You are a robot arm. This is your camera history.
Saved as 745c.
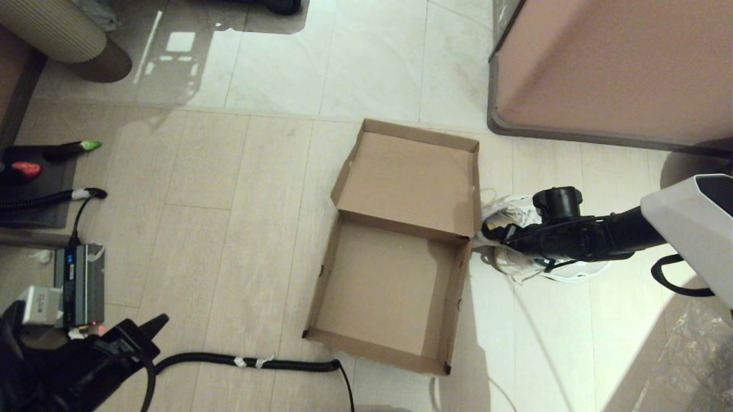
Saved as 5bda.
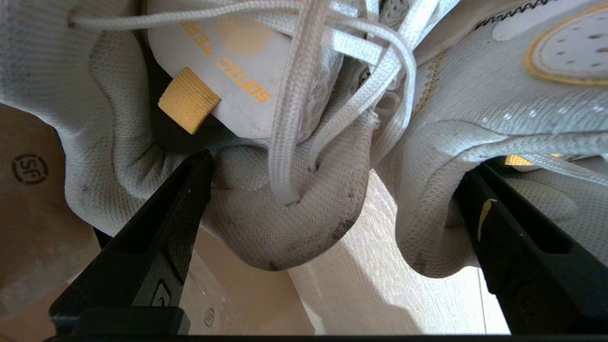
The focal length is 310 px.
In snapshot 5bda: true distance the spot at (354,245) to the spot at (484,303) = 6.0 in.
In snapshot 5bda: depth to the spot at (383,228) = 10.6 in.
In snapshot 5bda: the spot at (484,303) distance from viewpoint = 12.2 in.
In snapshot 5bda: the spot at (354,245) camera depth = 11.5 in.
